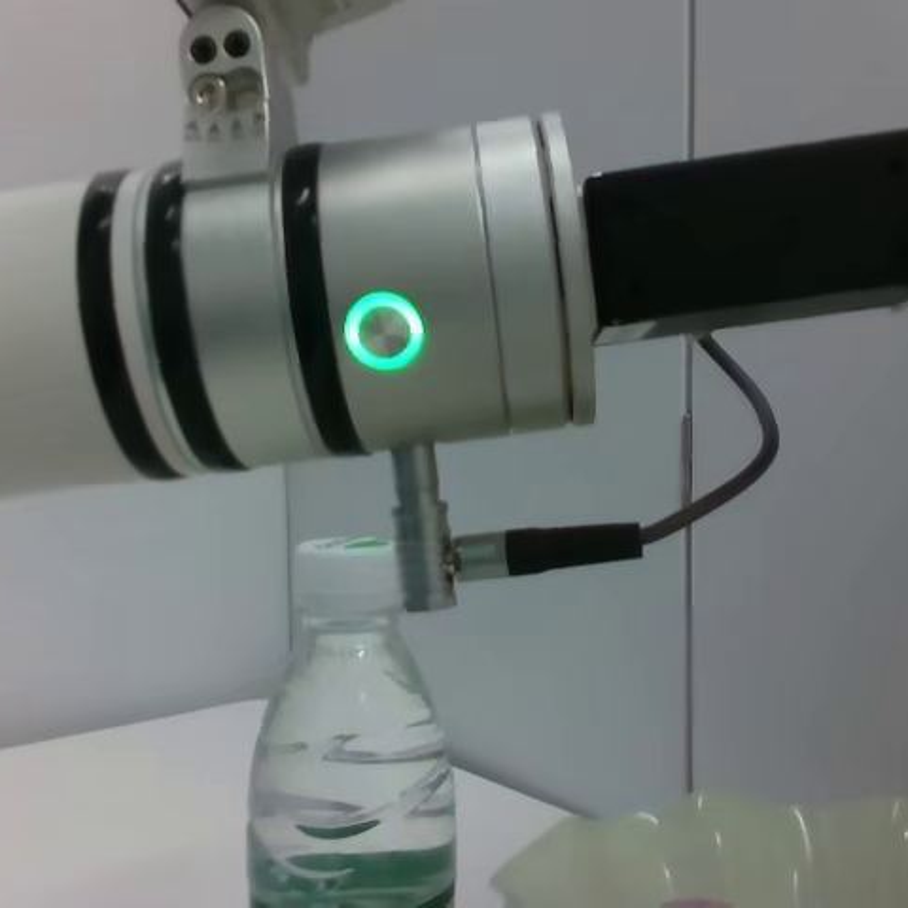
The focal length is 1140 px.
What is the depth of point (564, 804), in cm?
61.6
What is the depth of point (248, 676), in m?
0.856
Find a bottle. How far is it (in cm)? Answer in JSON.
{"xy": [350, 812], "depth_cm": 30.7}
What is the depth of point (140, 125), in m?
0.779
